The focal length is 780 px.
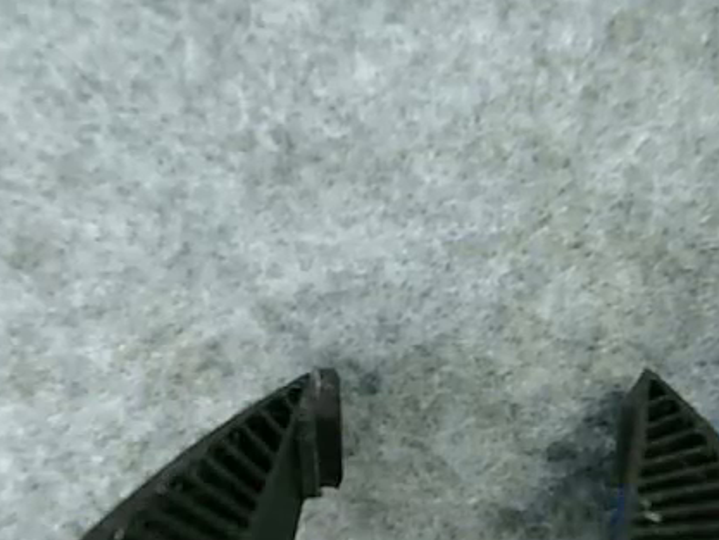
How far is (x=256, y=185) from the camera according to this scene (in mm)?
110

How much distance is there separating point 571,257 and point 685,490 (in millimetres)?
37

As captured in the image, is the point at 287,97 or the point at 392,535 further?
the point at 392,535

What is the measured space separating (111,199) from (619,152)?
72 mm

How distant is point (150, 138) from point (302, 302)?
3.1 cm

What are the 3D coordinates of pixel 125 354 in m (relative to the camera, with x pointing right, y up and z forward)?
(-0.035, -0.013, 0.117)

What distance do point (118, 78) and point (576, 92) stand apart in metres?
0.06

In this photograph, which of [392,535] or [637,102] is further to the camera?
[392,535]

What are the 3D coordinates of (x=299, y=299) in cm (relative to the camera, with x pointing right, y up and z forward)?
(-0.9, -0.4, 11.5)

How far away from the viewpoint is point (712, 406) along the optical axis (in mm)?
126

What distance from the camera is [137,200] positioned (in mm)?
110

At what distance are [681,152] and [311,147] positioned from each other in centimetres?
5.3

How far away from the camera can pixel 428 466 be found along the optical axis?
0.12 m

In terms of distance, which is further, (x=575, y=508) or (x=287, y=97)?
(x=575, y=508)

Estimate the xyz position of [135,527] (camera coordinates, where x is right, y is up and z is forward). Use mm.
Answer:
(-25, -29, 90)

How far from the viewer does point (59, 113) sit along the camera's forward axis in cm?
10.5

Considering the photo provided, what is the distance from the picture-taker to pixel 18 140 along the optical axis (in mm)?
106

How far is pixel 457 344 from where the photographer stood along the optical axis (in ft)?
0.39

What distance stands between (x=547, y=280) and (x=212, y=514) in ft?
0.19

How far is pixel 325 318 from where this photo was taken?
0.12 metres

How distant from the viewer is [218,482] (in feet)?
0.33
